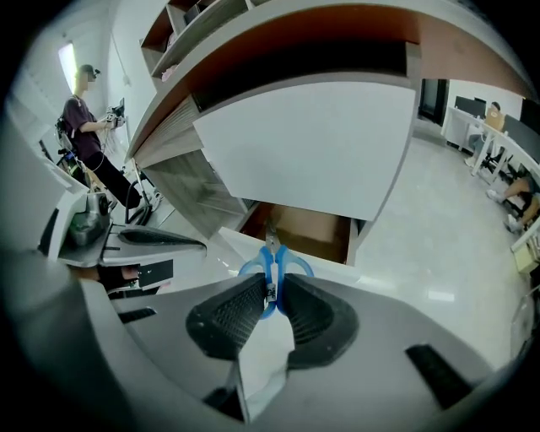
the depth at the surface at (275,149)? Answer in m. Return JSON.
Answer: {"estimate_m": 0.108}
For this image, is the camera closer to the surface at (177,183) or not, when compared with the open drawer located at (308,230)? Return JSON.
Answer: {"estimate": false}
Give me the direct distance from the open drawer located at (308,230) to the surface at (331,149). Answer in m. Return JSON.
Answer: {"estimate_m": 0.190}
From where this photo was taken, how far away is the surface at (162,246)? Answer in m. Return JSON.
Answer: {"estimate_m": 0.093}
Judging by depth only, is the surface at (311,240) nearer to the viewer than the surface at (373,190)? Return JSON.
Answer: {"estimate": false}
What's the distance to the surface at (348,181) from the camera position? Answer in m. Return JSON.
Answer: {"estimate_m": 0.101}
Tell me the distance from the viewpoint to the surface at (331,149). Answer in m. Return JSON.
Answer: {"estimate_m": 0.087}
